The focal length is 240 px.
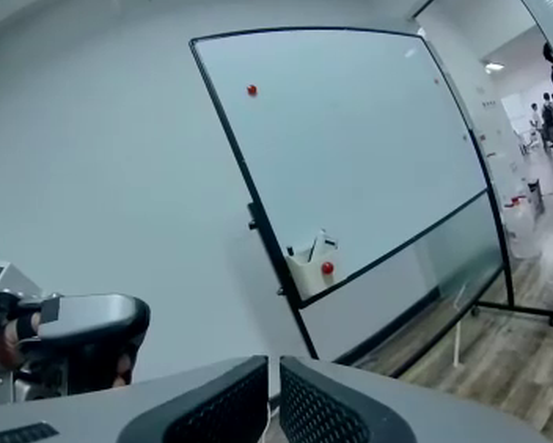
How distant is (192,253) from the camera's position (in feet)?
4.048

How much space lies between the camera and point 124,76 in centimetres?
123.5

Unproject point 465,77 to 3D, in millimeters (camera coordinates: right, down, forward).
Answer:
(1579, -1234, 1511)

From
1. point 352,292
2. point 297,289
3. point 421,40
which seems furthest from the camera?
point 352,292

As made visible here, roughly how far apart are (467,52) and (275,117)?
2.143m

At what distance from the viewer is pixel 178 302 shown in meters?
1.185

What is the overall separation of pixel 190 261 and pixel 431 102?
1.429 m

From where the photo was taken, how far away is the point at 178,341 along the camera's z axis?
1.158 meters

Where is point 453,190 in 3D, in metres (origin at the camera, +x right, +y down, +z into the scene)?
(0.769, -0.142, 0.889)

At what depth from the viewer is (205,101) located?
1347mm

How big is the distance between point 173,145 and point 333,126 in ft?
3.104

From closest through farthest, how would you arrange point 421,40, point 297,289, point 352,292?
point 297,289, point 421,40, point 352,292

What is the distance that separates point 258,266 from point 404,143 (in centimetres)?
95.0

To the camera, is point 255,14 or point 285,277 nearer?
point 285,277

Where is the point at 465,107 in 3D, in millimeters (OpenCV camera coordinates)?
(1541, -955, 1538)

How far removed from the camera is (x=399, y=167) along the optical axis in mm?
809

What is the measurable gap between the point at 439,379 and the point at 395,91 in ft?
4.624

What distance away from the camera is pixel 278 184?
2.215ft

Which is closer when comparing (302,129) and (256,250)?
(302,129)

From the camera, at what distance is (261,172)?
665 mm

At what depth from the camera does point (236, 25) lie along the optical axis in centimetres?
147.0

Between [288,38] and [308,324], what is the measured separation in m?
1.427

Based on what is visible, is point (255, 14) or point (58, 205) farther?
point (255, 14)
